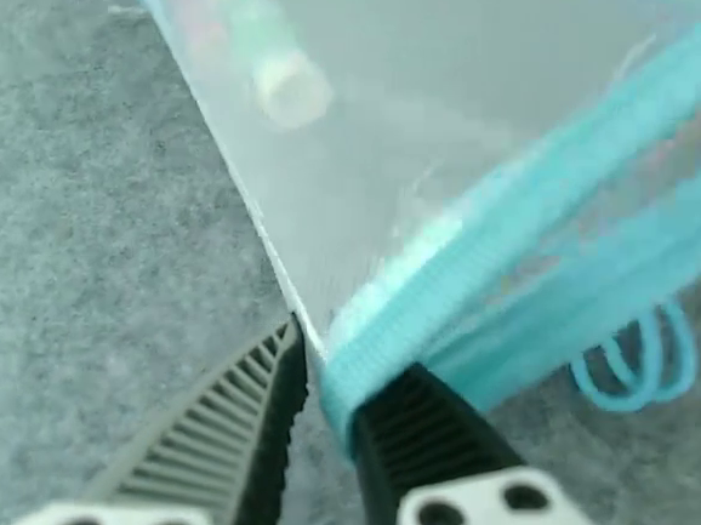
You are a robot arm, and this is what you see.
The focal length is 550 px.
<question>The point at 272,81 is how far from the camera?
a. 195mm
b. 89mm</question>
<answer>a</answer>
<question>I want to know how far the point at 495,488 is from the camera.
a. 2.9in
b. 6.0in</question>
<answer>a</answer>
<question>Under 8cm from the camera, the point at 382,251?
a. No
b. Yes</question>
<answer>a</answer>
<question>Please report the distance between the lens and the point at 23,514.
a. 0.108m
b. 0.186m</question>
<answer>b</answer>
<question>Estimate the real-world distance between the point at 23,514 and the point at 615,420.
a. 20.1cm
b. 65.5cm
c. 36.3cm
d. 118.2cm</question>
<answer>a</answer>
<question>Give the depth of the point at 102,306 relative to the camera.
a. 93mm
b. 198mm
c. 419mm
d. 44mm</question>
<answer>b</answer>
